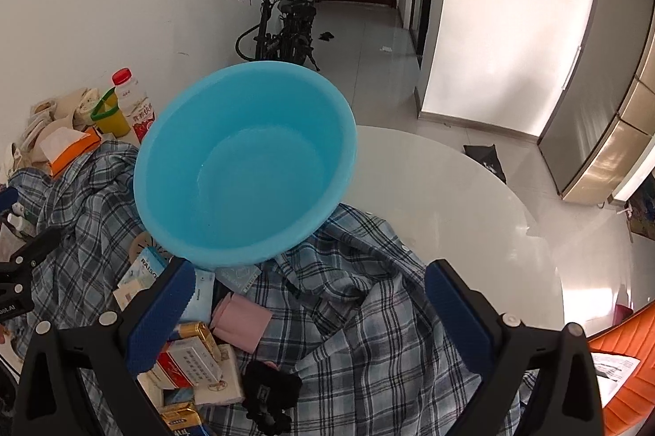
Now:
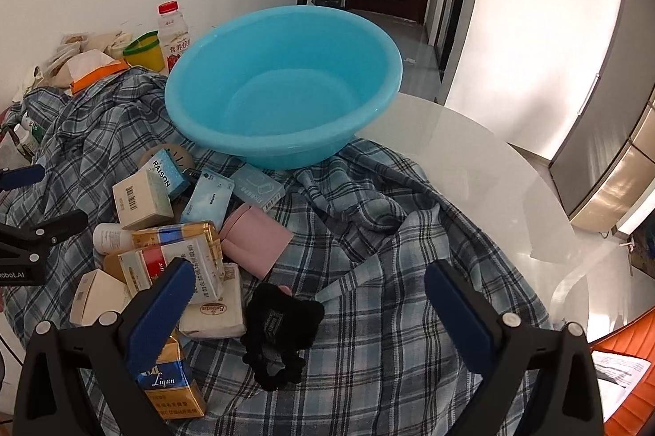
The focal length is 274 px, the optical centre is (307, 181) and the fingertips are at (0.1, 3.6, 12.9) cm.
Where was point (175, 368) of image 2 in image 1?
[199, 429]
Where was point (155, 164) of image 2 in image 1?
[143, 262]
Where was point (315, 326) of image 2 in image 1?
[296, 392]
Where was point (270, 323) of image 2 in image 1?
[261, 394]
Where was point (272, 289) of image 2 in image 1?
[260, 367]
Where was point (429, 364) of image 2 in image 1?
[396, 407]
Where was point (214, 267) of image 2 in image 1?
[210, 357]
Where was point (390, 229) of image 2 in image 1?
[356, 300]
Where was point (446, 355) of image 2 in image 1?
[409, 399]
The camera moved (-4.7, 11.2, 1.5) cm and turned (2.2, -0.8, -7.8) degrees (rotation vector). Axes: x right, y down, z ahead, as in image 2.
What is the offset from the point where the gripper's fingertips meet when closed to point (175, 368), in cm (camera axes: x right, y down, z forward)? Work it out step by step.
In image 1: (199, 429)
Lens distortion: too large to triangulate
Depth by eye ≈ 16.9 cm
Right of the camera ≈ -11.0 cm
Down from the camera ≈ 15.6 cm
From the fingertips = (right, down, depth) - fingertips = (-11.0, 15.6, 16.9) - (0.1, 3.6, 12.9) = (-11.1, 12.0, 4.0) cm
Between the fingers? no
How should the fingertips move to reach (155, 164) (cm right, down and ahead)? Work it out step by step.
In image 1: (143, 262)
Lens distortion: too large to triangulate
Depth by eye ≈ 29.9 cm
Right of the camera ≈ -18.8 cm
Down from the camera ≈ -2.1 cm
From the fingertips = (right, down, depth) - fingertips = (-18.8, -2.1, 29.9) - (0.1, 3.6, 12.9) = (-18.9, -5.7, 17.0) cm
Between the fingers? no
